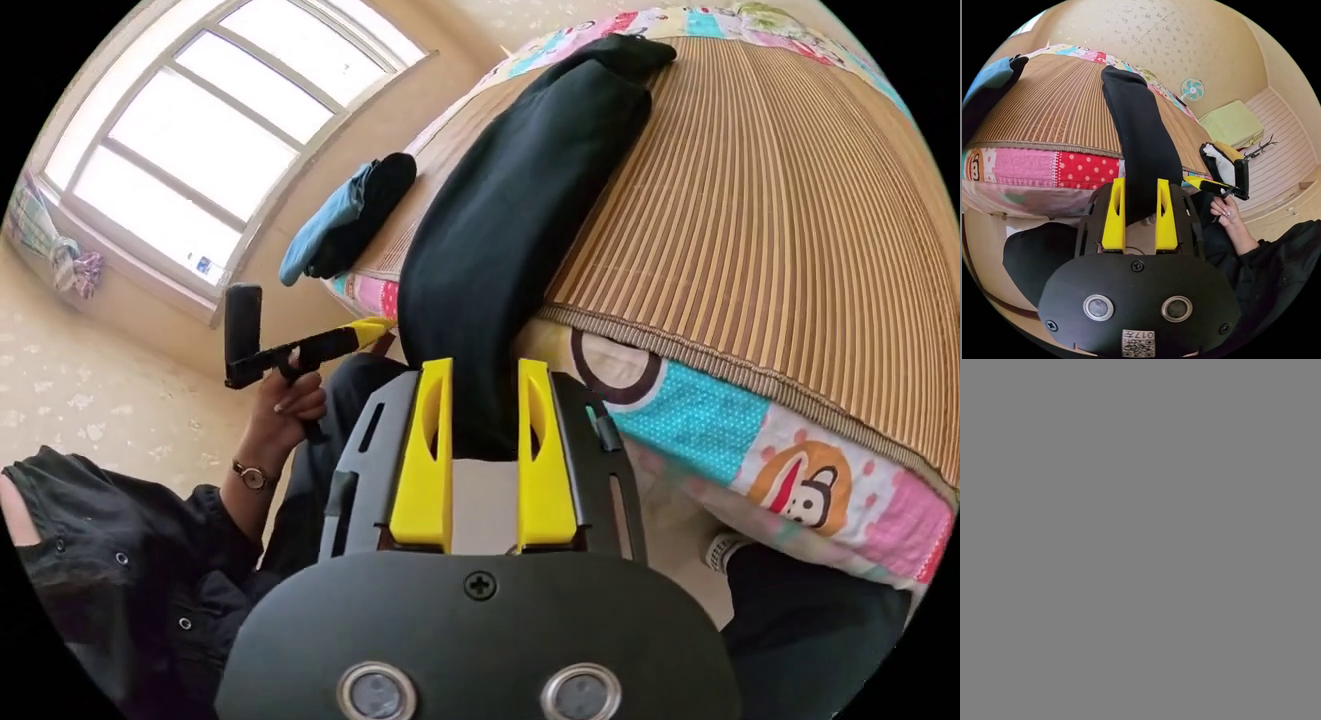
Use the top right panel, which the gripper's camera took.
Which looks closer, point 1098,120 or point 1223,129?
point 1098,120

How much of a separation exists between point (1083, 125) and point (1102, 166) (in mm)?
89

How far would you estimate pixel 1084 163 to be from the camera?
15.3 cm

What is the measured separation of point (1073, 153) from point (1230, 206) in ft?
1.178

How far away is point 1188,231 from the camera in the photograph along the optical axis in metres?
0.067

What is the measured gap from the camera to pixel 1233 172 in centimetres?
49.4

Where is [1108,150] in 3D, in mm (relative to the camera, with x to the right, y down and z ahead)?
(-57, -49, 180)

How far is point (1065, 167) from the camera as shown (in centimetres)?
13.6

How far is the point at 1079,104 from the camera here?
0.192m

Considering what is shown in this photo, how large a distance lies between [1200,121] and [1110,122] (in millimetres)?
2175

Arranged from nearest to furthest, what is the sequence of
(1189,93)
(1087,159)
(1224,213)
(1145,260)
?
(1145,260) < (1087,159) < (1224,213) < (1189,93)

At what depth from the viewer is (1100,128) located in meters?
0.191

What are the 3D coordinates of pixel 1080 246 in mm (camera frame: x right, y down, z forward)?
(-40, 43, 56)

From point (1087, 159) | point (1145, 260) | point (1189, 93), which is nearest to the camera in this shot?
point (1145, 260)

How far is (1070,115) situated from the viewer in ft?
0.541

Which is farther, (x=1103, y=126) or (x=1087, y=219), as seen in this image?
(x=1103, y=126)

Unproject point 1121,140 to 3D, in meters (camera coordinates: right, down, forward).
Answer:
(-0.040, -0.076, 0.206)

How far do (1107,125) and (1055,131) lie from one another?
10.5 centimetres

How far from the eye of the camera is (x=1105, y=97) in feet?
0.823

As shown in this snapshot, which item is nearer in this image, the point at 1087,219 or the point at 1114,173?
the point at 1087,219

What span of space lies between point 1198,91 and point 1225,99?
0.894 meters

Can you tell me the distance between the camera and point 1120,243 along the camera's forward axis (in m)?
0.061

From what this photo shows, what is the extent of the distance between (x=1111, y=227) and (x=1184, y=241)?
0.050 metres
